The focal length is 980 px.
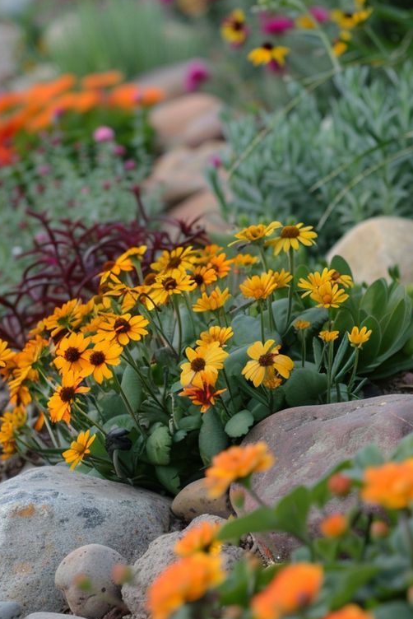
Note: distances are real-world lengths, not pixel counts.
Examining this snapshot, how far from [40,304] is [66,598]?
1.10 m

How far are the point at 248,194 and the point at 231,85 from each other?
263 centimetres

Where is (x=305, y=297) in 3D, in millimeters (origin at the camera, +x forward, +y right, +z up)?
(2444, 247, 30)

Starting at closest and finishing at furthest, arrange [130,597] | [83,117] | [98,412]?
[130,597] → [98,412] → [83,117]

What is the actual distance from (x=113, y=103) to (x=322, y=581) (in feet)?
13.2

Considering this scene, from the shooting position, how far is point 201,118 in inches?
205

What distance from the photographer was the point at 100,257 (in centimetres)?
298

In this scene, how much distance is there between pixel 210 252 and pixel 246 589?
46.5 inches

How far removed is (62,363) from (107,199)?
5.93 feet

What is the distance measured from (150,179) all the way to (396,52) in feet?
4.74

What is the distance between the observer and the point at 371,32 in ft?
11.4

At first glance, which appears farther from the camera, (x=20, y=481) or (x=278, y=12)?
(x=278, y=12)

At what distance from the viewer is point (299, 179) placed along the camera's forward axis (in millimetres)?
3564

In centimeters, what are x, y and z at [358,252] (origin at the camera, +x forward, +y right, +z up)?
(302, 47, 18)

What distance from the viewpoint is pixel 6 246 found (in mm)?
3819

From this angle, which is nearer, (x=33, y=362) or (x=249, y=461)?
(x=249, y=461)

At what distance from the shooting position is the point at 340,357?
2.25 m

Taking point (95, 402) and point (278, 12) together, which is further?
point (278, 12)

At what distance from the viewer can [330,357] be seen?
221 centimetres

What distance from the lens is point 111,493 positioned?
2.26m

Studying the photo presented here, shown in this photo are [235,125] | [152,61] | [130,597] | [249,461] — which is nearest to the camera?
[249,461]

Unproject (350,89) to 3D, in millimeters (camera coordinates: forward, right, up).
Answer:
(3618, 536, 817)

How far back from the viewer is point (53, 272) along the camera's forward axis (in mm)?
3013
